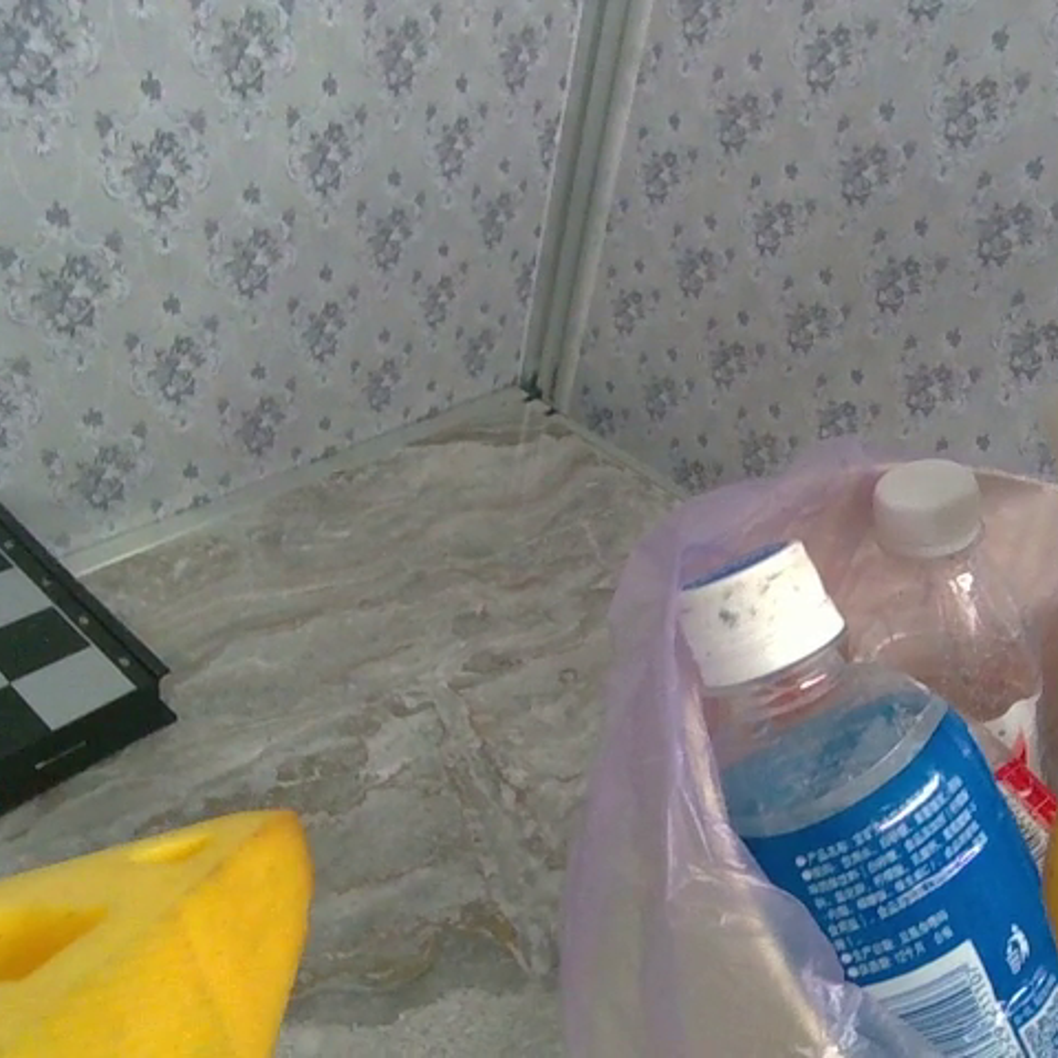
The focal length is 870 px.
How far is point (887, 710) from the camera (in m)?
0.167
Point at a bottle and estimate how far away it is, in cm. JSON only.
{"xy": [955, 638], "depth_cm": 27.4}
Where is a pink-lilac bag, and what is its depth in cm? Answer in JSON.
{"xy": [691, 959], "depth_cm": 14.7}
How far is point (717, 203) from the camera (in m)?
0.733
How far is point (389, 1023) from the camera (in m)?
0.390
